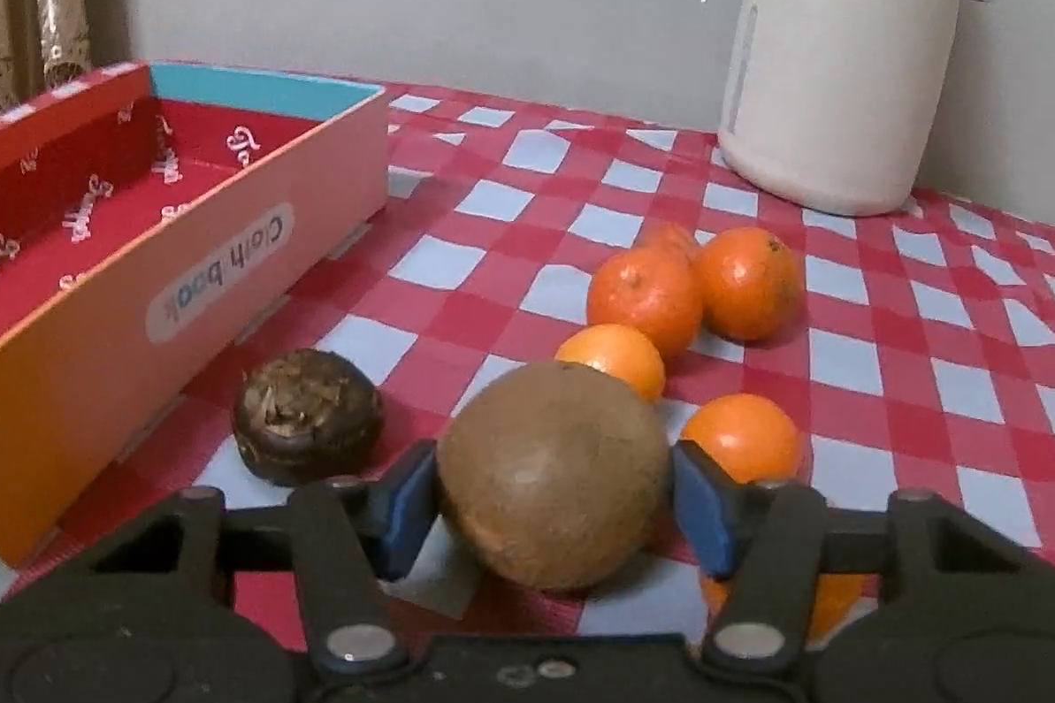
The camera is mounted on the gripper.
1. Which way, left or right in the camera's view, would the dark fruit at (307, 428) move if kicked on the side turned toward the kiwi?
left
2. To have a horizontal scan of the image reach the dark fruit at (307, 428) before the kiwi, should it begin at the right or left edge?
left
